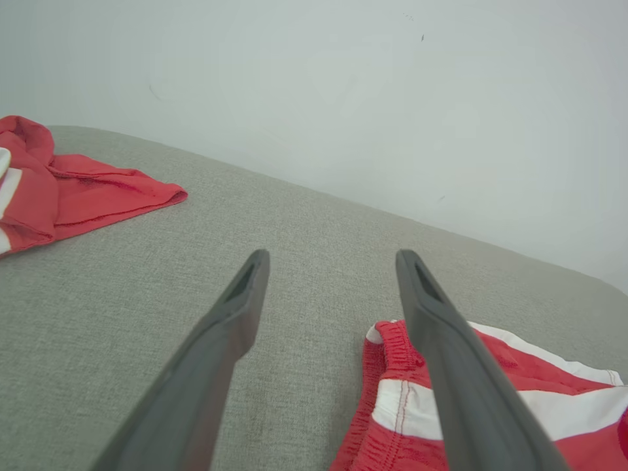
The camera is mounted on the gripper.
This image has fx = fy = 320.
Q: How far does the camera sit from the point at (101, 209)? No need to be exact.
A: 27 cm.
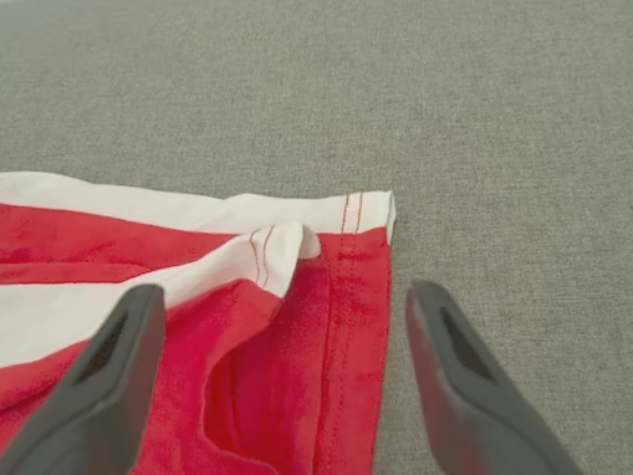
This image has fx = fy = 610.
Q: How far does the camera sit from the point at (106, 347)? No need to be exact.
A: 9 cm.
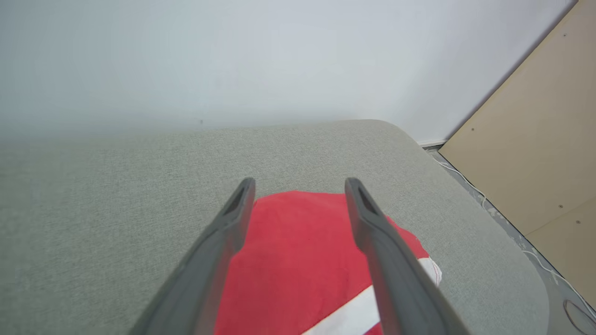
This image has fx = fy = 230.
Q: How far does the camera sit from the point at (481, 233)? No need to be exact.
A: 36 cm.
